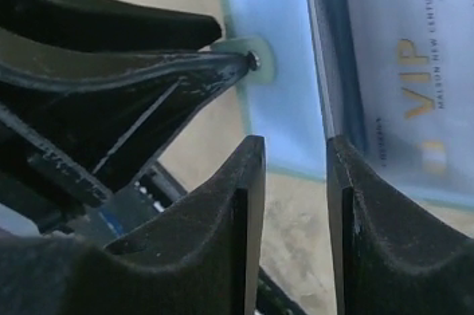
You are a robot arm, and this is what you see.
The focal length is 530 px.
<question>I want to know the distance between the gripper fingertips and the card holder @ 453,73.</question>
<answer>2.1 inches</answer>
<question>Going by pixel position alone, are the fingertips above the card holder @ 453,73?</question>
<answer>no</answer>
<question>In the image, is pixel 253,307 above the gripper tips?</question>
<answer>no</answer>
